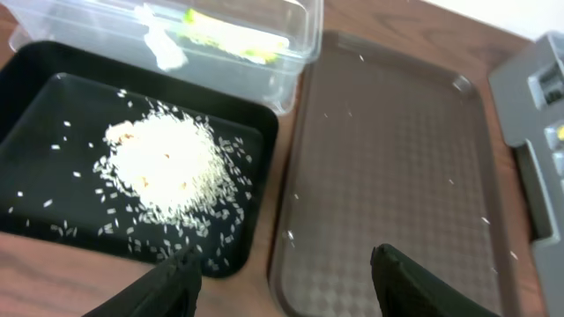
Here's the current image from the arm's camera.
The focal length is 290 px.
Looking at the gripper, is the brown tray at (390,180) off to its left or its right? right
How big is the gap between the gripper tips and the black tray at (62,83)? I need it in centimetres. A rough figure will do. The fingertips are 36 cm from the black tray at (62,83).
How far does the hand need to go straight ahead to be even with the brown tray at (390,180)? I need it in centimetres. A rough figure will do. 25 cm or so.
